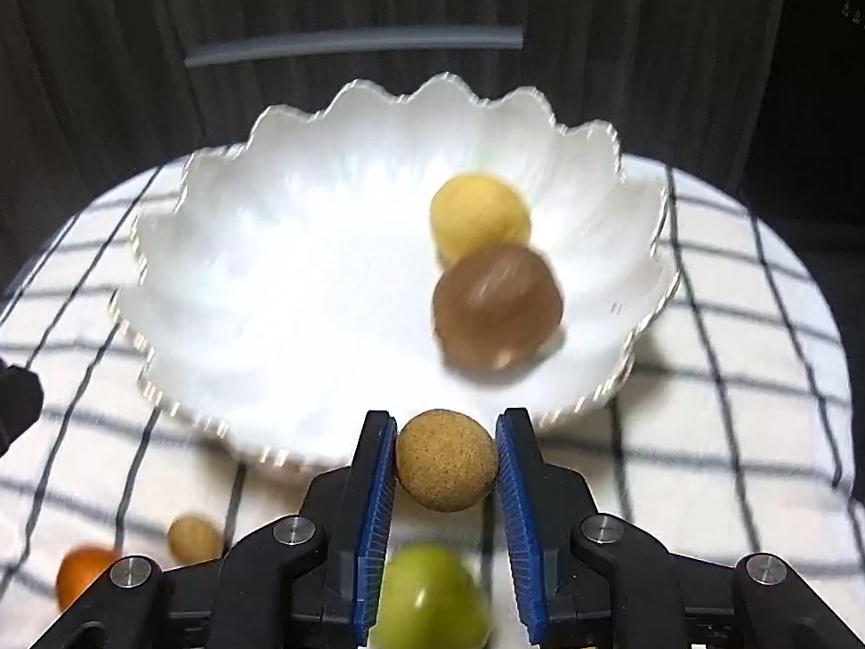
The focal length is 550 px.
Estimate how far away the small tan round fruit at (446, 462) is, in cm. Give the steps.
Actual size ≈ 2.2 cm
Edge pixels: (446, 409), (446, 512)
Apparent size = 512 − 409 = 103 px
Depth = focal length × actual size ÷ apparent size = 550 × 2.2 ÷ 103 = 11.7 cm
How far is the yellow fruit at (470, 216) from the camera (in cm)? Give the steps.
Actual size ≈ 5.4 cm
Edge pixels: (430, 229), (524, 200)
Apparent size = √((524 − 430)² + (229 − 200)²) = 98 px
Depth = focal length × actual size ÷ apparent size = 550 × 5.4 ÷ 98 = 30.3 cm
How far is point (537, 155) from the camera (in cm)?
34.4
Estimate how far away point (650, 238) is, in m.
0.26
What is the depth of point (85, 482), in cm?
23.2
